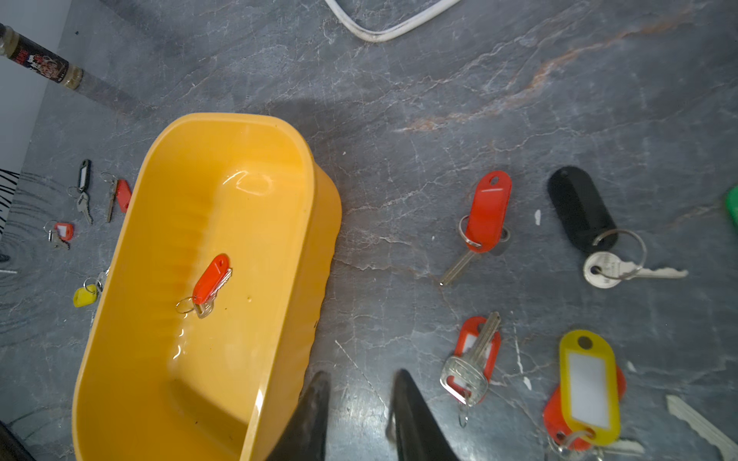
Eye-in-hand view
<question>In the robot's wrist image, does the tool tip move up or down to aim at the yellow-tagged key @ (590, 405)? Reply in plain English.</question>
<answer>That's a move down.</answer>
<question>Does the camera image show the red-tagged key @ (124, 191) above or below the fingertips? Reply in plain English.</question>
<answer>In the camera image, the red-tagged key @ (124, 191) is above the fingertips.</answer>
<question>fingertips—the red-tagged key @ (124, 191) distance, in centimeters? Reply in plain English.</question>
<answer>The red-tagged key @ (124, 191) is 38.7 centimeters away.</answer>
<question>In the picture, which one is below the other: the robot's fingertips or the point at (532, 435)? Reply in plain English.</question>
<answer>In the picture, the point at (532, 435) is below the robot's fingertips.</answer>
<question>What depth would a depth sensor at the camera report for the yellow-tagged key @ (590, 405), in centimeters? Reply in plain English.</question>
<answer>Around 12.8 centimeters.</answer>
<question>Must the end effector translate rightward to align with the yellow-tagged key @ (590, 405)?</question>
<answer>yes</answer>
